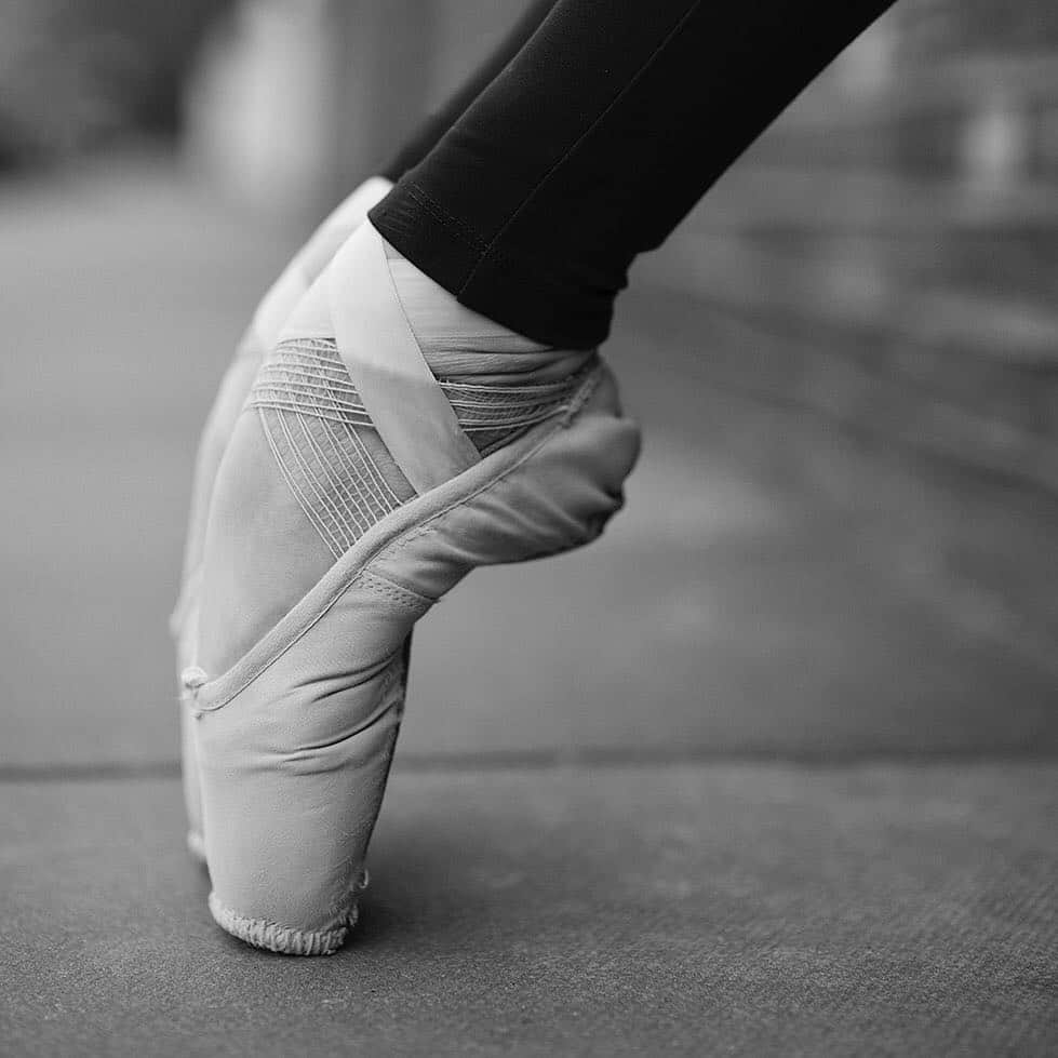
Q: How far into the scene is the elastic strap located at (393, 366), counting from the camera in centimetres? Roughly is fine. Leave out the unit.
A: 79
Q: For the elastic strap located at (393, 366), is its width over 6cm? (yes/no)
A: no
